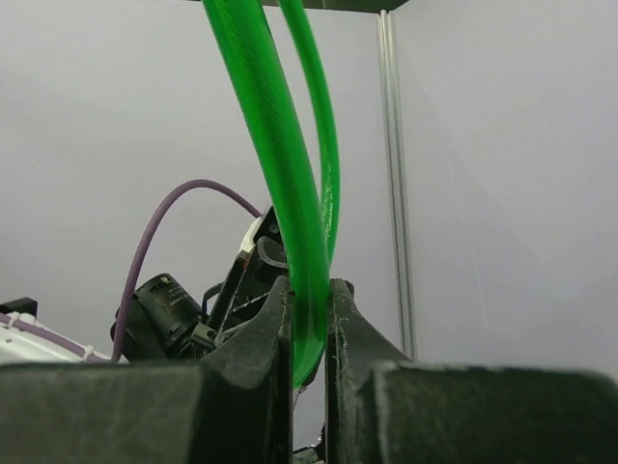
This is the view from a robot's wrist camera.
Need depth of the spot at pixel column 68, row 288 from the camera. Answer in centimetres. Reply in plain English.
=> Relative to the camera, the spot at pixel column 68, row 288 sits at a depth of 72.4 cm.
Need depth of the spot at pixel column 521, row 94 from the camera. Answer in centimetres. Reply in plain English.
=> Relative to the camera, the spot at pixel column 521, row 94 sits at a depth of 70.2 cm.
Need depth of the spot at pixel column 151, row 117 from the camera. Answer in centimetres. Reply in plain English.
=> Relative to the camera, the spot at pixel column 151, row 117 sits at a depth of 76.8 cm.
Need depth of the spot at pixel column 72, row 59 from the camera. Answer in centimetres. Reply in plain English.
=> Relative to the camera, the spot at pixel column 72, row 59 sits at a depth of 71.1 cm.
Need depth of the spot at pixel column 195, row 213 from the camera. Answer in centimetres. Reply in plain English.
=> Relative to the camera, the spot at pixel column 195, row 213 sits at a depth of 81.4 cm.
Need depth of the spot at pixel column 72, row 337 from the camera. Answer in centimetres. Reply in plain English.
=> Relative to the camera, the spot at pixel column 72, row 337 sits at a depth of 73.1 cm.
